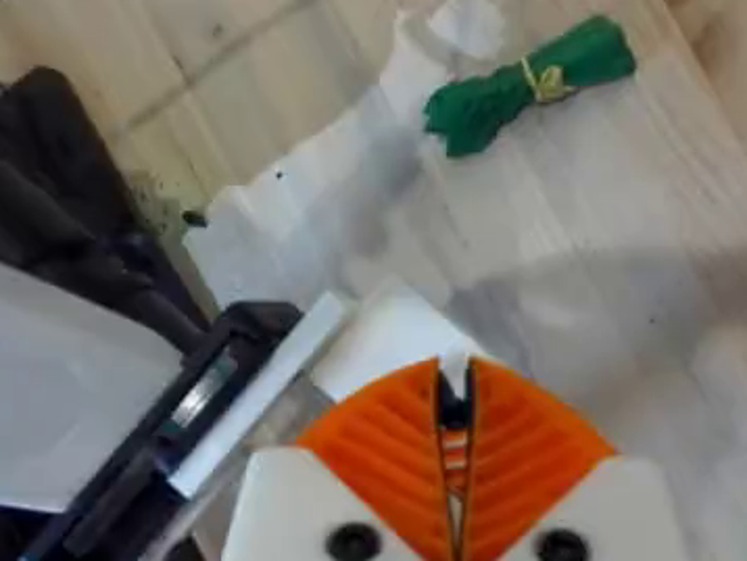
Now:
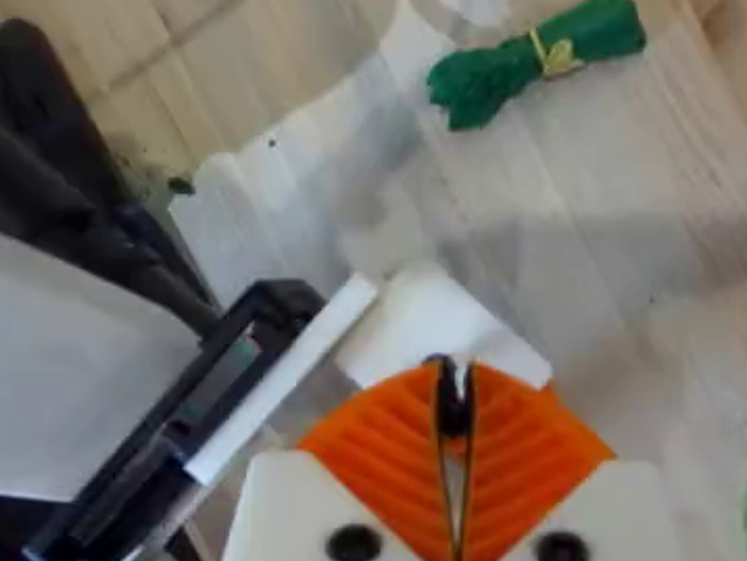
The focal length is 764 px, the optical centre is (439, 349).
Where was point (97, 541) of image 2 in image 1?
[90, 552]
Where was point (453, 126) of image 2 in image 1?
[451, 153]
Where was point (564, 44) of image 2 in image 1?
[553, 70]
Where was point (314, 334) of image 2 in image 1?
[288, 350]
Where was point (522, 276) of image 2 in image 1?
[522, 298]
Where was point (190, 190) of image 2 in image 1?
[204, 223]
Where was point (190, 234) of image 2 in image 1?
[205, 265]
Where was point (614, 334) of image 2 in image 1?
[615, 354]
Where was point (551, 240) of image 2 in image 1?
[550, 262]
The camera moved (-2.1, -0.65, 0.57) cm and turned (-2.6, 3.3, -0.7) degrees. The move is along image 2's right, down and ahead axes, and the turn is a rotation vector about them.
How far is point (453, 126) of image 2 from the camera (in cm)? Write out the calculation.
Same point in image 1: (451, 153)
Lens distortion: small
Corrected for the turn = (451, 153) rotated by (2.6, -3.3, 0.7) degrees = (409, 115)
Shift in x = 409 - 453 = -44 px
Pixels from centre = 409 - 439 = -30 px
Depth = (focal length * move right - pixels from centre * move ahead) / shift = (764 * (-2.1) - (-30) * 0.57) / (-44) = (-1604.4 - (-17.1)) / (-44) = -1587.3 / (-44) = 36.1 cm
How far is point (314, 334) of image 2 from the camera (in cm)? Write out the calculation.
Same point in image 1: (288, 350)
Lens distortion: small
Corrected for the turn = (288, 350) rotated by (2.6, -3.3, 0.7) degrees = (242, 313)
Shift in x = 242 - 314 = -72 px
Pixels from centre = 242 - 439 = -197 px
Depth = (focal length * move right - pixels from centre * move ahead) / shift = (764 * (-2.1) - (-197) * 0.57) / (-72) = (-1604.4 - (-112.29)) / (-72) = -1492.11 / (-72) = 20.7 cm
